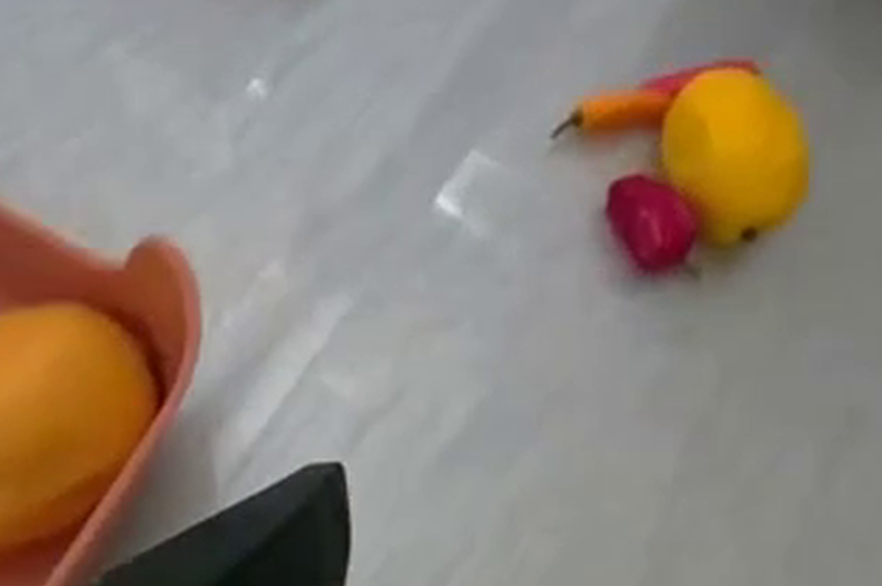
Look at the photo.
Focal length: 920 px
(1) Measure the width of the lemon at (736, 142) from the image.
[A] 109 millimetres
[B] 50 millimetres
[C] 23 millimetres
Solution: [B]
